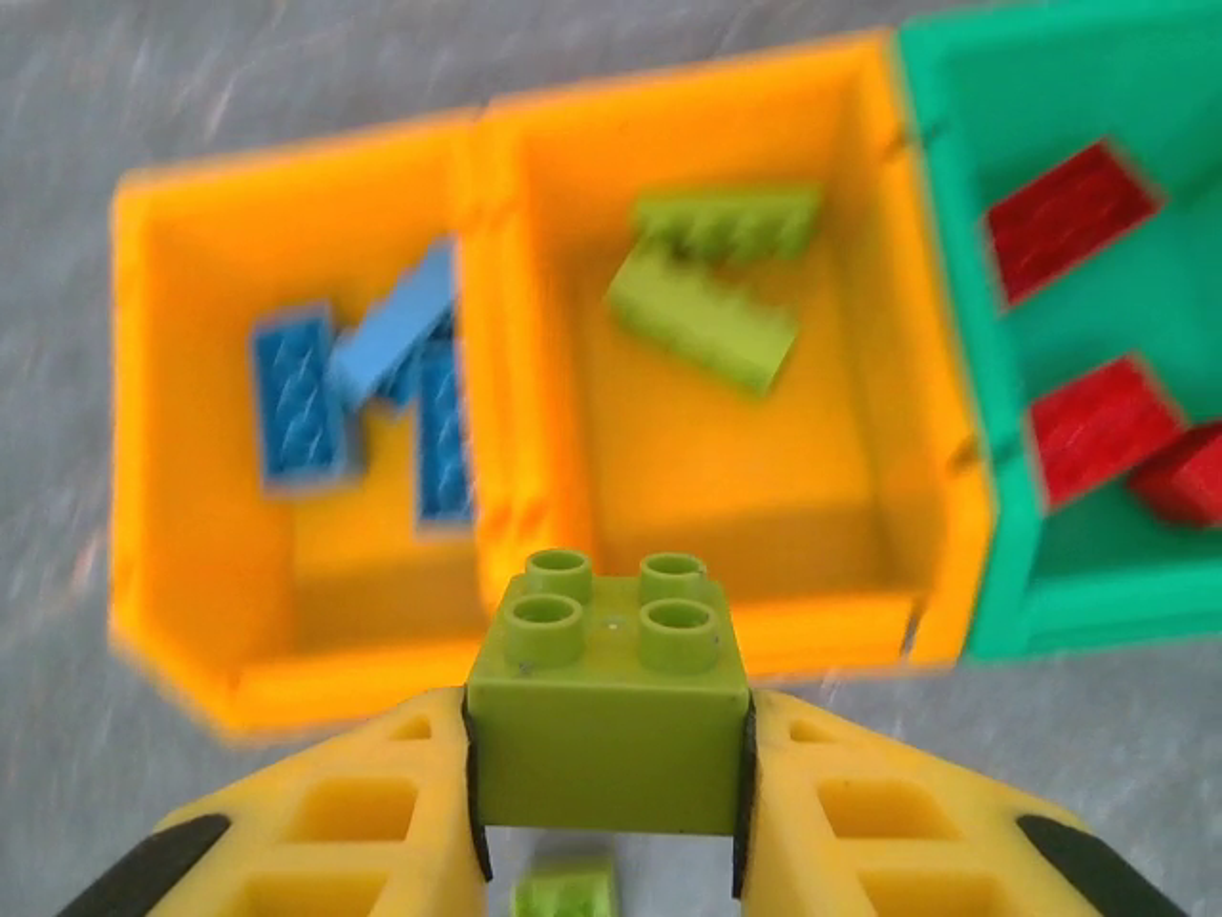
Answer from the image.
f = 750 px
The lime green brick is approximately 3.1 cm in width.
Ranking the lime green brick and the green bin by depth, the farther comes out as the green bin.
